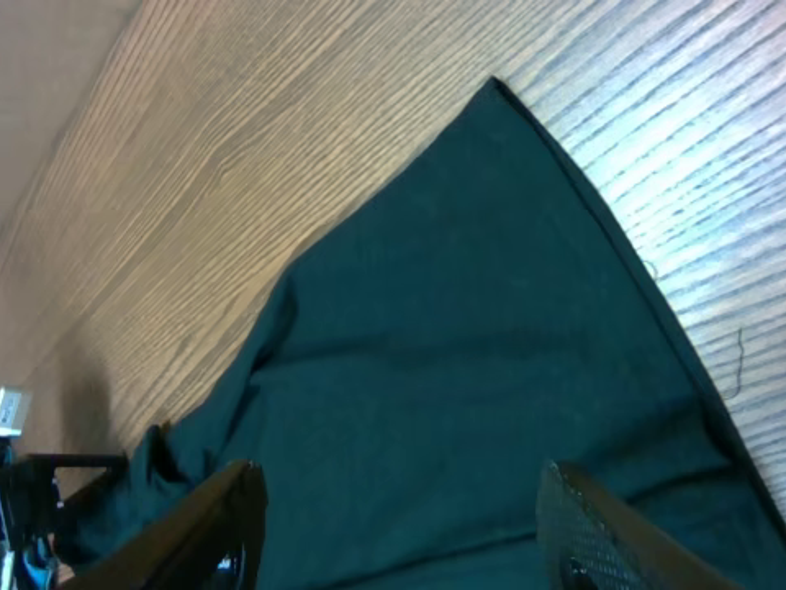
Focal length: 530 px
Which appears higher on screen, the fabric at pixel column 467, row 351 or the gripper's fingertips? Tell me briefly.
The fabric at pixel column 467, row 351 is higher in the photo.
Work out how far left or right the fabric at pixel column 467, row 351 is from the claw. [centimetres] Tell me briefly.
My estimate is 3.7 cm right.
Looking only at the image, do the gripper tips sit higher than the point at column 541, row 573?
Yes.
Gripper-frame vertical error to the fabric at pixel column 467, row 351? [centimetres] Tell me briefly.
You'd move 8.5 cm down.
